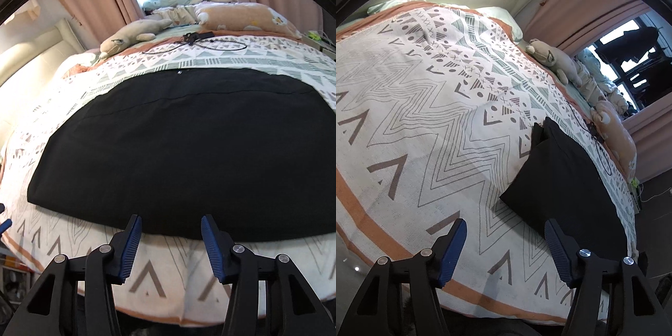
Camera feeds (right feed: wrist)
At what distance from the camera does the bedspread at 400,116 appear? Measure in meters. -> 0.149
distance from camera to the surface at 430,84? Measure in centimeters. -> 21.4
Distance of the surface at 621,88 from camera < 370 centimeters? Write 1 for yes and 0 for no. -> 1
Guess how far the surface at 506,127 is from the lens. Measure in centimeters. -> 27.6
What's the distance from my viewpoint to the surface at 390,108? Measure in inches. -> 5.7
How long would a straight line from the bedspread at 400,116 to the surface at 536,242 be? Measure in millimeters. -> 240
